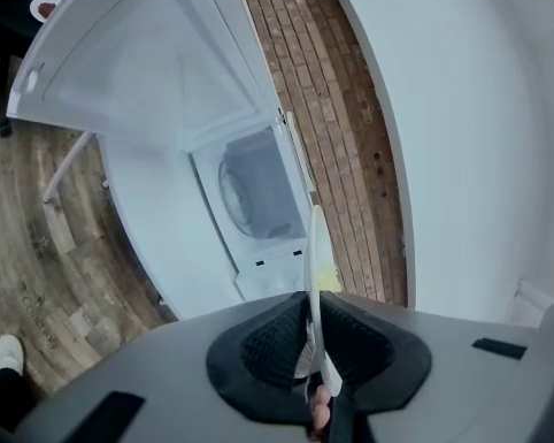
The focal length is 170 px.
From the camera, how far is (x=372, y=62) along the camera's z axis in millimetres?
482

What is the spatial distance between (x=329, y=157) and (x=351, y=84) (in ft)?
1.217

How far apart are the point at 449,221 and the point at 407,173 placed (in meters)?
0.356

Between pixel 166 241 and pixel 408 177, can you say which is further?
pixel 408 177

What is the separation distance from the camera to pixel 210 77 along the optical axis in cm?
18.3

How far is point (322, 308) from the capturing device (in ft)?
0.314

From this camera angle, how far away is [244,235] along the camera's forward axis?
1.601 ft

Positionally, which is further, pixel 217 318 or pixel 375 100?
pixel 375 100

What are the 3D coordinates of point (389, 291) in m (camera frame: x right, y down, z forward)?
(0.667, 0.451, 0.896)

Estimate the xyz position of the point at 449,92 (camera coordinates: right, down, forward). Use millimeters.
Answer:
(755, -583, 414)

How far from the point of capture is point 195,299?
1.059ft

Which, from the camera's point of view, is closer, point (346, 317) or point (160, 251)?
point (346, 317)

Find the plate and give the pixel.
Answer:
[314, 254]

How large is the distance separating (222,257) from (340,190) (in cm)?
58.8

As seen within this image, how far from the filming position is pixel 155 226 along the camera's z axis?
0.283 meters

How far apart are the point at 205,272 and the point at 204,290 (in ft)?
0.134

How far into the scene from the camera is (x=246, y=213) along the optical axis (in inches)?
21.49

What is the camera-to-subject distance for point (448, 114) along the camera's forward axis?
17.66 inches
